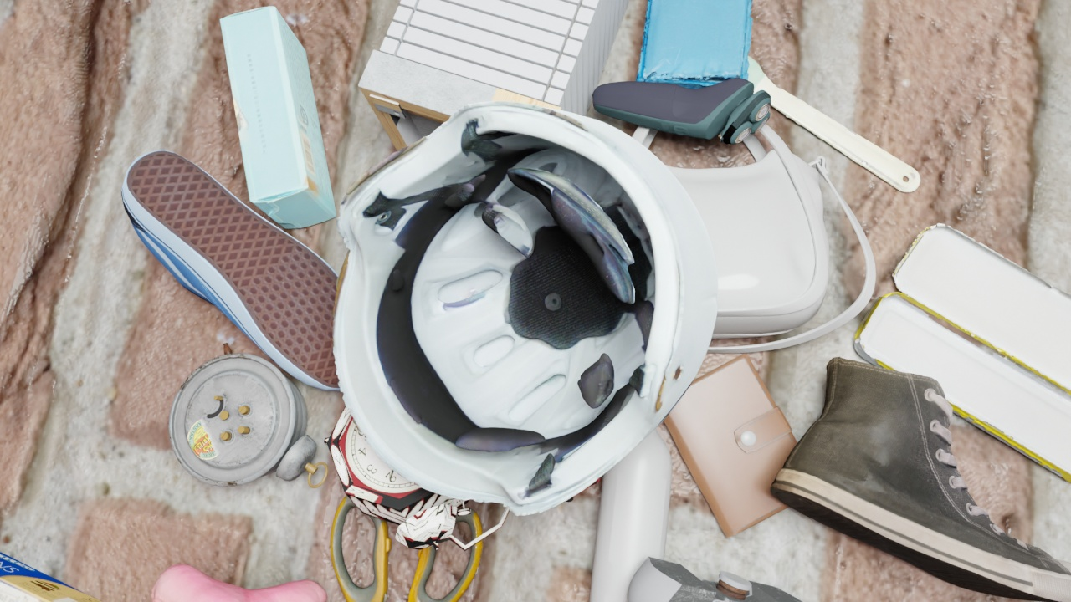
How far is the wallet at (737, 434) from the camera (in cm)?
60.9
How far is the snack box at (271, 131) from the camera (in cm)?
65.8
